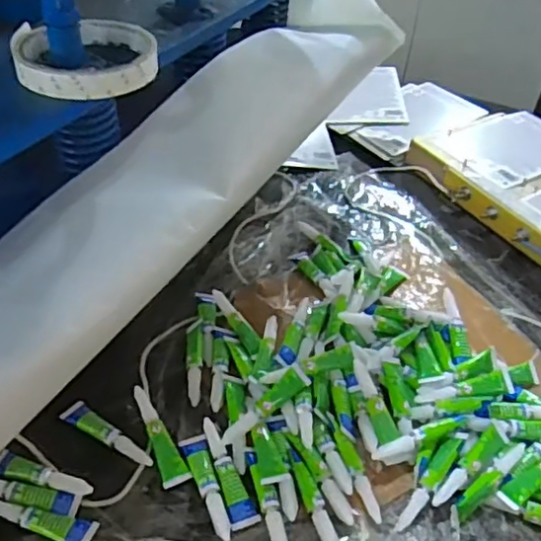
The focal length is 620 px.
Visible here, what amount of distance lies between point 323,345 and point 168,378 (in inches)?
5.19

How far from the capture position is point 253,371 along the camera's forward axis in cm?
49.4

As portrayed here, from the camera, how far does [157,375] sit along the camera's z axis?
0.508m

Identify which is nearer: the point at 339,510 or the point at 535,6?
the point at 339,510

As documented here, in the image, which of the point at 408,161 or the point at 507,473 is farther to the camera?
the point at 408,161

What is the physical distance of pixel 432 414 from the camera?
468 millimetres

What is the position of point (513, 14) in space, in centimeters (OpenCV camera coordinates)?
(88.0, -92.7, 222.1)

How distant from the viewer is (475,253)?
0.649 metres

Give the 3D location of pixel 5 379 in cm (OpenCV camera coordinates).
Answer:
(-13.3, 5.5, 30.9)

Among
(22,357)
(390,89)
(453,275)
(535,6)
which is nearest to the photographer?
(22,357)

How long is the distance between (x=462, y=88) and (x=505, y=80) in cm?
16.4

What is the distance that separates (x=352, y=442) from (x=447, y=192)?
37.1 centimetres

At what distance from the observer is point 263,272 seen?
600mm

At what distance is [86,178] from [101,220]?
0.038 m

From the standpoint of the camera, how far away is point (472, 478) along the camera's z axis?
432 mm

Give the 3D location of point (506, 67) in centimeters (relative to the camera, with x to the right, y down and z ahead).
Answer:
(89.8, -77.1, 233.4)

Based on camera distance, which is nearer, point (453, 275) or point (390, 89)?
point (453, 275)

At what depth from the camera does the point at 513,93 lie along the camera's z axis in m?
2.373

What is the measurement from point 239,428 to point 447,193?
39.9 cm

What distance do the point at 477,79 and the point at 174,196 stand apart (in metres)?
2.284

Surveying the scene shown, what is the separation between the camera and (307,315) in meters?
0.543

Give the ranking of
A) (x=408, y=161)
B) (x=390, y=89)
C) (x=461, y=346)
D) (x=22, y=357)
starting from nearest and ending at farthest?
1. (x=22, y=357)
2. (x=461, y=346)
3. (x=408, y=161)
4. (x=390, y=89)

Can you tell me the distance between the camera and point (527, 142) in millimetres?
746
